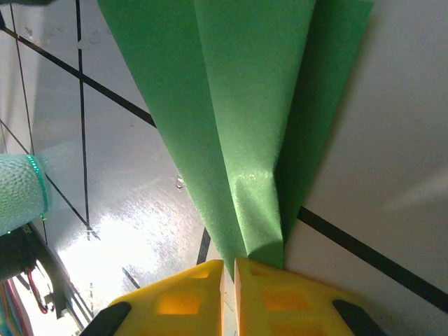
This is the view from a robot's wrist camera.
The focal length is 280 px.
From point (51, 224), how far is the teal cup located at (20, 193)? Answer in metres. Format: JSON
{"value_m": 0.053}

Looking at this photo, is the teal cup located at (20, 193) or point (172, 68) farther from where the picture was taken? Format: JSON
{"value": "teal cup located at (20, 193)"}

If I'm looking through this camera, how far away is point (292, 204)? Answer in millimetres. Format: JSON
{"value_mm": 73}

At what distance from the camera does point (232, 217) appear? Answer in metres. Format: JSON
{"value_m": 0.088}

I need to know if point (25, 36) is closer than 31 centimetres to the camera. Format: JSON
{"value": true}

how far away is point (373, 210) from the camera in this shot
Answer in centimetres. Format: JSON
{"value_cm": 6.0}

